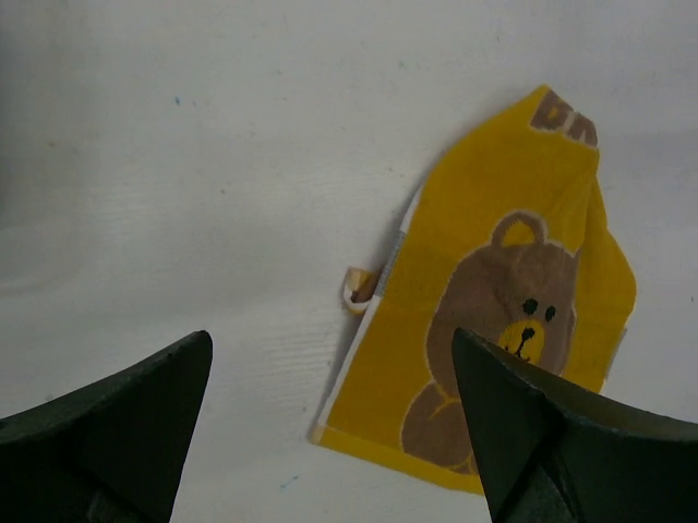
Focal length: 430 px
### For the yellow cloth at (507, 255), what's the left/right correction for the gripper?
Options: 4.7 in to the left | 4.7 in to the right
4.7 in to the right

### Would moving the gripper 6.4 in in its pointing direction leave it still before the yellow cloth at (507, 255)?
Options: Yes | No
No

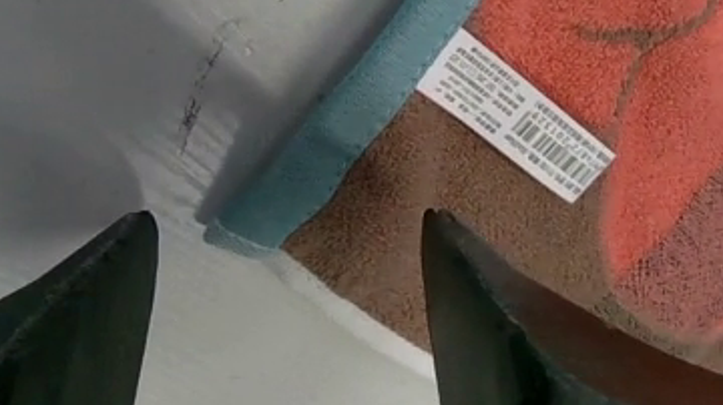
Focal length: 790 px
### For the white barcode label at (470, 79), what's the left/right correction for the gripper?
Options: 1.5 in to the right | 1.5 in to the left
1.5 in to the right

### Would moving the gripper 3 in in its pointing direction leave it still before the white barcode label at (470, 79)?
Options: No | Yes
No

